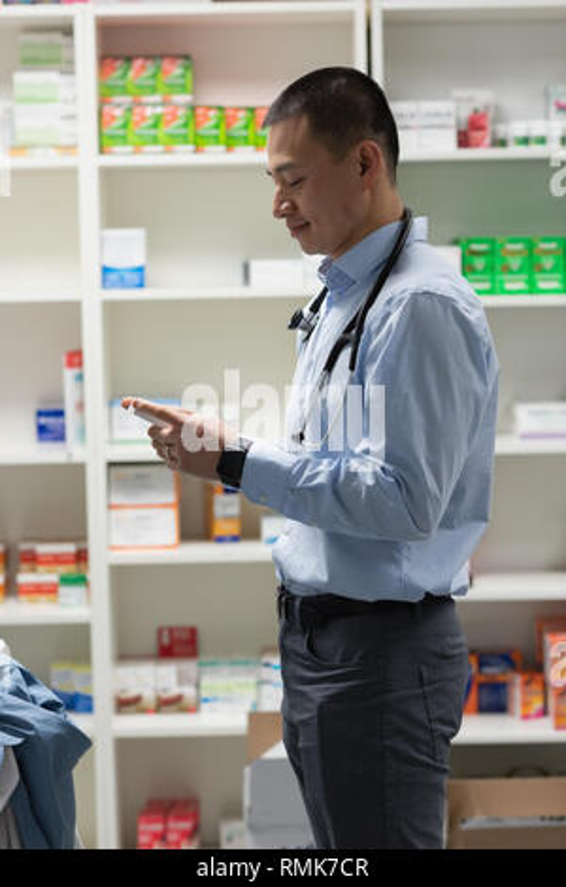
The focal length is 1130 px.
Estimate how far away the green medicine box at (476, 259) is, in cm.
332.8
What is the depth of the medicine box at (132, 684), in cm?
343.0
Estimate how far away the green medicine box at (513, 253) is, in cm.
332.2
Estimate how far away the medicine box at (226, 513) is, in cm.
344.3
